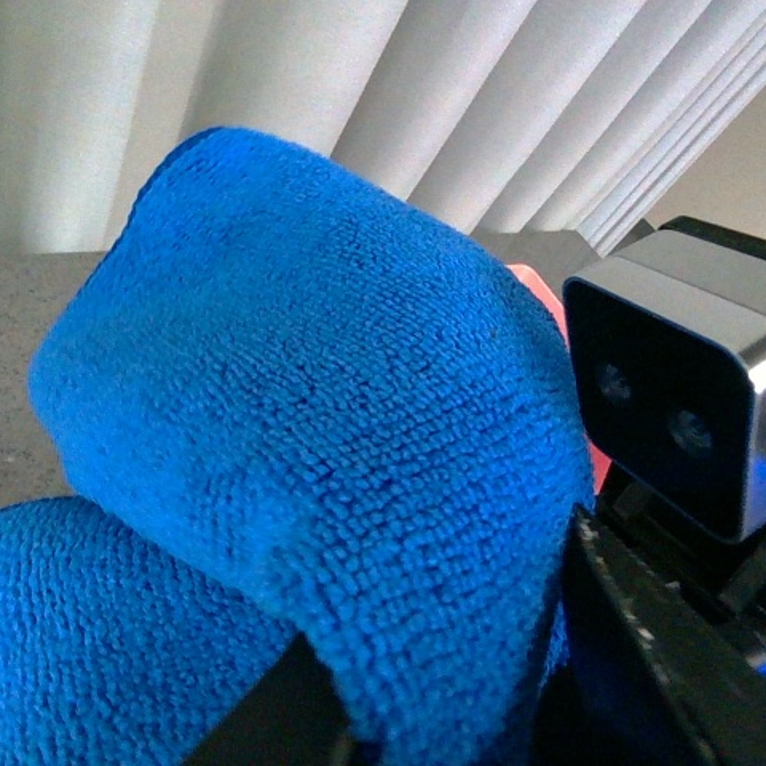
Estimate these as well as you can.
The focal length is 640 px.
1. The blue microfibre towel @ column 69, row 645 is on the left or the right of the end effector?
left
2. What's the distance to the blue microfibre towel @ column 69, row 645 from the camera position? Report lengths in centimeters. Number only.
9.6
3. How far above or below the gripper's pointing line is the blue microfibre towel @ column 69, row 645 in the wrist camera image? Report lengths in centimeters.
1.2 down
